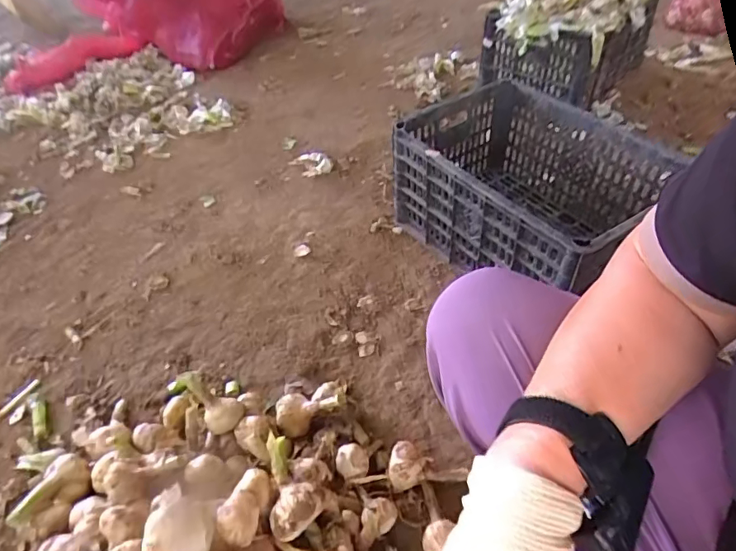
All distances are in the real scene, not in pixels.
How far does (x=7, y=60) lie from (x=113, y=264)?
1.144 m

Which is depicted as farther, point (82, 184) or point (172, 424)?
point (82, 184)

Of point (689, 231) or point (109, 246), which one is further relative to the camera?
point (109, 246)

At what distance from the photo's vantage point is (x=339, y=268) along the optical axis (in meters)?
0.927

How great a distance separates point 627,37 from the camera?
4.151 feet

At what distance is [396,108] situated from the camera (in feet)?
4.342

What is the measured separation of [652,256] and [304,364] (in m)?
0.556

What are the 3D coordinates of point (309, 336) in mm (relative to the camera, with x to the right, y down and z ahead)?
(-98, 102, 818)

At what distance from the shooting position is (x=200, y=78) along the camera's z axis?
1.436 m

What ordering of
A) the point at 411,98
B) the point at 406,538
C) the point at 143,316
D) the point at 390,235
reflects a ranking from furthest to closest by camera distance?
the point at 411,98 > the point at 390,235 > the point at 143,316 > the point at 406,538

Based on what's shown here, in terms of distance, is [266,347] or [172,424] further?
[266,347]

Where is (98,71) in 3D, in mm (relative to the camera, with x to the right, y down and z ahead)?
(-810, -614, 1465)

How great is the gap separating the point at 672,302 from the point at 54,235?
1.134m

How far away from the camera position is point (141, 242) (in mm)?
1006

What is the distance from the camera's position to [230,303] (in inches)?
34.50

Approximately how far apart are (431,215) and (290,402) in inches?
17.25

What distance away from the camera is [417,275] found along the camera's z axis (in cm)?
91.6

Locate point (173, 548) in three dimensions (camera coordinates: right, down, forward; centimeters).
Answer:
(-16.1, 22.7, 40.5)

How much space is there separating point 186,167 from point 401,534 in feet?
3.114

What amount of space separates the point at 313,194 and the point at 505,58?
63.1 centimetres

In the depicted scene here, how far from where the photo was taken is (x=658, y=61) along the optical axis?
1457 millimetres

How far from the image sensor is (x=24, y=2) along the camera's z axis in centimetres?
170.0

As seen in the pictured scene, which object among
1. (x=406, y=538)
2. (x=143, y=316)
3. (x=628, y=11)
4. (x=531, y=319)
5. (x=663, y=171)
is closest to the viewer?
(x=531, y=319)
